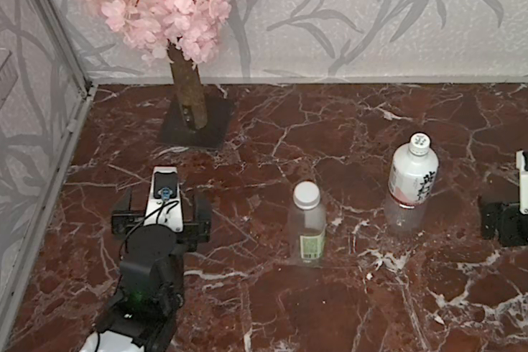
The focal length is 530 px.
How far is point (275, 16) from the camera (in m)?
1.140
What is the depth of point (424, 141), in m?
0.831
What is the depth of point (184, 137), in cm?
113.1
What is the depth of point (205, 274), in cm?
93.0
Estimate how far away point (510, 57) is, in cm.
123.5
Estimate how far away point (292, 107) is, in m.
1.188
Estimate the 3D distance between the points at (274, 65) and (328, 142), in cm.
24.5
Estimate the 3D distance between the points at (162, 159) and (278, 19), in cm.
38.4
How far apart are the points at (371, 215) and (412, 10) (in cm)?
45.0
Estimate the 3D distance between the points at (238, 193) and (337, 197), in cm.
19.5
